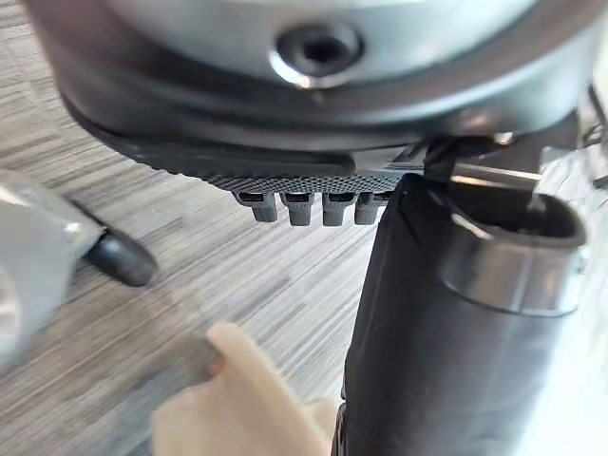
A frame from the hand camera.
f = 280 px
How far does the spot at pixel (328, 163) lie from the point of view of this shot? 6.8 centimetres.
Let me check the distance from the spot at pixel (85, 274) to the spot at pixel (180, 350). 21.3 centimetres.
closest to cam between the spot at pixel (328, 133) and the spot at pixel (85, 274)? The spot at pixel (328, 133).
